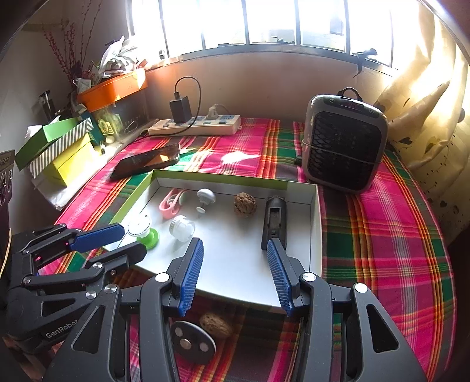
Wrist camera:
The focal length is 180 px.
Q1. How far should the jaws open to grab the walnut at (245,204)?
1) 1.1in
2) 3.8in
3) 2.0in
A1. 1

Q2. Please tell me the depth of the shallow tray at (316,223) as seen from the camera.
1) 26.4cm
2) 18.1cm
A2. 2

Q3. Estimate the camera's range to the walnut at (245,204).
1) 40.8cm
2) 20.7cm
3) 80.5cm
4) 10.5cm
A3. 2

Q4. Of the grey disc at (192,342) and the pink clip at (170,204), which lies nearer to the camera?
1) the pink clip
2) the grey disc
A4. 2

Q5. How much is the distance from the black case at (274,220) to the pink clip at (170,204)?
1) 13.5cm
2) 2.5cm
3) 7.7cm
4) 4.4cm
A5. 1

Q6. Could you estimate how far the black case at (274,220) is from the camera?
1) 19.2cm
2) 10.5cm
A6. 1

